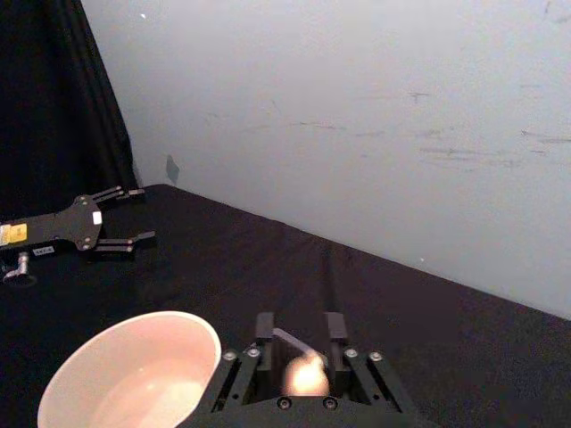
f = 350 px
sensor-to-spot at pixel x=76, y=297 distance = 48.4 cm
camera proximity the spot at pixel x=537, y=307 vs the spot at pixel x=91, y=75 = The spot at pixel x=537, y=307
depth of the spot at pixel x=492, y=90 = 32.9 cm
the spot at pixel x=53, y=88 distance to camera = 85.1 cm
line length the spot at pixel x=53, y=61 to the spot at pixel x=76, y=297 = 66.0 cm
